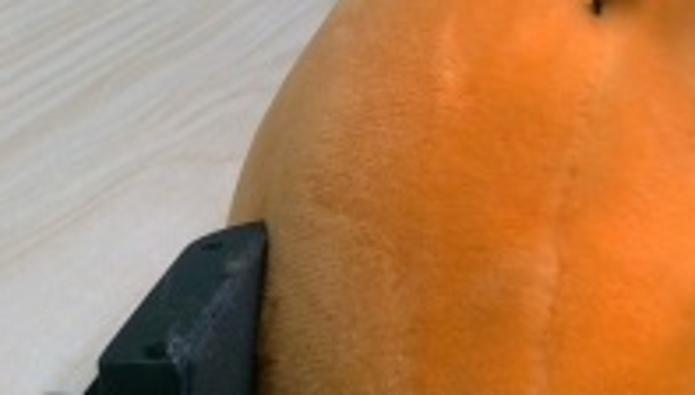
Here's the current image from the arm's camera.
What's the range from the camera to the plush toy at x=520, y=241 in centimetres? Reply in plain English. Answer: Somewhere near 7.6 centimetres.
Please tell me the depth of point x=601, y=375 as seen from the camera. In centimetres, please. Reply in plain English. Answer: Looks like 7.2 centimetres.
Is point x=224, y=245 set back farther from the camera than point x=22, y=252? Answer: no
Please determine how far apart point x=382, y=58 and point x=513, y=202 are. In centimetres, please. Reply in plain English. Answer: Roughly 2.3 centimetres in a straight line.
